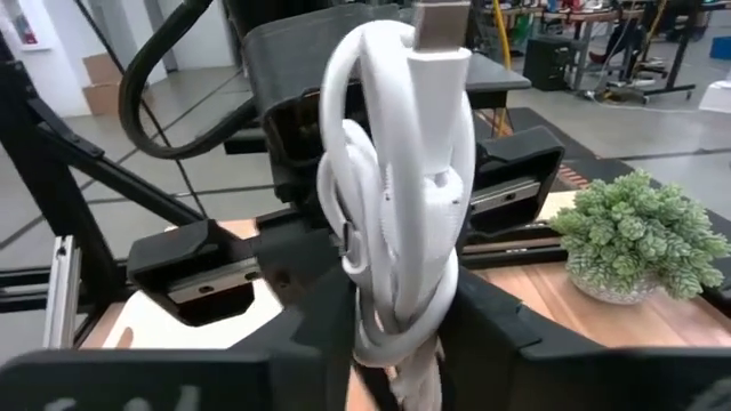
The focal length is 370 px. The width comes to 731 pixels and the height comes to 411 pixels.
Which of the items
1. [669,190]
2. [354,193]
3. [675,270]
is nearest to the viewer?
[354,193]

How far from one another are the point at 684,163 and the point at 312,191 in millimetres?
3360

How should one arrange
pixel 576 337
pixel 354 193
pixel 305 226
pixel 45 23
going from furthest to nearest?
pixel 45 23 > pixel 305 226 > pixel 354 193 > pixel 576 337

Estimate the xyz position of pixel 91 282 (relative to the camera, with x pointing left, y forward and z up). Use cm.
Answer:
(34.1, 45.7, -9.4)

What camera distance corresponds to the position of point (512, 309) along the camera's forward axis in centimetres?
7.2

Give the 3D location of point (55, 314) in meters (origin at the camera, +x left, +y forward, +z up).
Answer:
(0.343, 0.406, -0.119)

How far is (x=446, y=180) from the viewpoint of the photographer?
7.4cm

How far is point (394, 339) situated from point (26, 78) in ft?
1.525

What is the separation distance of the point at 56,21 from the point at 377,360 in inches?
222.34

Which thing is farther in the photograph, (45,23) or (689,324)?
(45,23)

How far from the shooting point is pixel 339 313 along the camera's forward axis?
2.95 inches

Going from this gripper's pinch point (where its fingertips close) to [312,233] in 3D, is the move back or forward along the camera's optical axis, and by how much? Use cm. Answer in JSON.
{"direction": "forward", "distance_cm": 2.9}

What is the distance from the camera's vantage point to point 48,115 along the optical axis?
1.226ft

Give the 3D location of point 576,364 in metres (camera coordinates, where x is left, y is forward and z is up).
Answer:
(-0.027, 0.046, -0.020)

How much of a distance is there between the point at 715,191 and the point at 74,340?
10.160 ft

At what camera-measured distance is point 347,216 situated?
0.089 metres

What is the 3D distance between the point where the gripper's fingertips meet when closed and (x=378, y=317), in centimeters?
2.3

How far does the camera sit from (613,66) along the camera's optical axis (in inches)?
164.41

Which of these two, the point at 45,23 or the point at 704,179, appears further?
the point at 45,23

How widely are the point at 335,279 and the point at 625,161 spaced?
3251 mm

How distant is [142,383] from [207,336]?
16.14 inches

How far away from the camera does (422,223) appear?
0.239ft

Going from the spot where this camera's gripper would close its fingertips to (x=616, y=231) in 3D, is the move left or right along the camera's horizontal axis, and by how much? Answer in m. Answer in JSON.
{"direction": "right", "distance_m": 0.247}

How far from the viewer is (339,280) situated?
8.8 centimetres

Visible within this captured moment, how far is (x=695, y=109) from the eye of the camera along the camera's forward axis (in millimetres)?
3545

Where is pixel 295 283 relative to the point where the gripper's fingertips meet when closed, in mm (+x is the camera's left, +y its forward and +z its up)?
(36, 26, -9)

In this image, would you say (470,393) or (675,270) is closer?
(470,393)
